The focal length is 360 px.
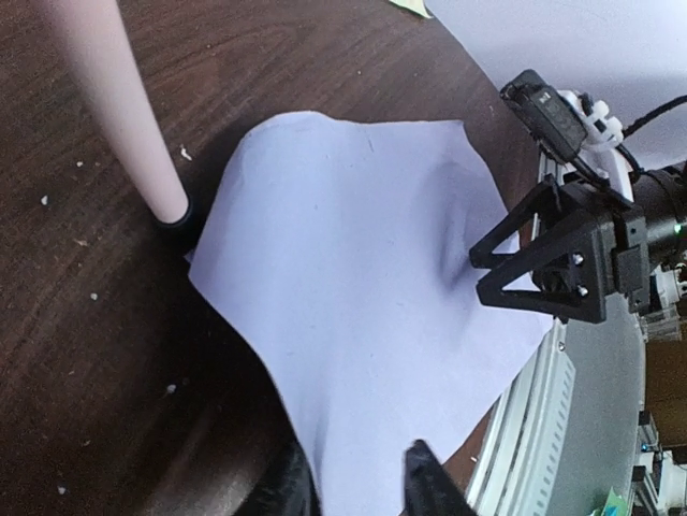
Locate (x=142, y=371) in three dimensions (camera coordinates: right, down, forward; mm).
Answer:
(-79, 38, 116)

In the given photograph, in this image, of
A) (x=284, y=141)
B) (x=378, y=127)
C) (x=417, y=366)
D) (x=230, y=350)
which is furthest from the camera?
(x=378, y=127)

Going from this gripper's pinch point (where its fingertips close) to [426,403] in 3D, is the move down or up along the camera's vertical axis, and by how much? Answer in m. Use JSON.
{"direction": "down", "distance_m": 0.024}

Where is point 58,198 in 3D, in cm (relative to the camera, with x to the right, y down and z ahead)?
(-11.7, -2.8, 10.9)

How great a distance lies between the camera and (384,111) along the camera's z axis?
243 mm

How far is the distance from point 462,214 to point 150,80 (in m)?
0.223

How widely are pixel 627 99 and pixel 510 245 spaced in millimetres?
350

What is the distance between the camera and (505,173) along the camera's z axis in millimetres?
335

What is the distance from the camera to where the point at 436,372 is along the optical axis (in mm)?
204

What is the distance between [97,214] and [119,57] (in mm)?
91

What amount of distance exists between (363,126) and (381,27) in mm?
143

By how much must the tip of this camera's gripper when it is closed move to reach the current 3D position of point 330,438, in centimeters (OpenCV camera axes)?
(-1.1, 2.4, 6.0)

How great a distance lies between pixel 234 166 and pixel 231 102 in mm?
49

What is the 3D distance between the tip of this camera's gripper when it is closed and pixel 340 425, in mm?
68

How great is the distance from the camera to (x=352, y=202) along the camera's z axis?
0.647 ft

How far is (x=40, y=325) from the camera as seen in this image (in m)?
0.096

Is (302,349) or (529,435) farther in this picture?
(529,435)

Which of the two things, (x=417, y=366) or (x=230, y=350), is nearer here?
(x=230, y=350)

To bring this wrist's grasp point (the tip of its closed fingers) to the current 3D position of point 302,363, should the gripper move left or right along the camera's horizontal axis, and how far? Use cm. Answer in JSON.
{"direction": "left", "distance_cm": 2.3}

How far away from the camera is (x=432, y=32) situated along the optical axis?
0.344 m

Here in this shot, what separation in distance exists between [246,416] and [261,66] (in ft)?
0.615

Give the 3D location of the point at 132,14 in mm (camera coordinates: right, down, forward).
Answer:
(-123, -142, 142)

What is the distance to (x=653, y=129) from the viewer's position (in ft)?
1.248

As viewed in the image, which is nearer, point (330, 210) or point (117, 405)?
point (117, 405)

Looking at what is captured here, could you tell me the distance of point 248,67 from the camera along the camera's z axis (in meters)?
0.181

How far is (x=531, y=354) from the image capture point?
275mm

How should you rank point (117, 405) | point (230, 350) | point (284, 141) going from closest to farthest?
point (117, 405) < point (230, 350) < point (284, 141)
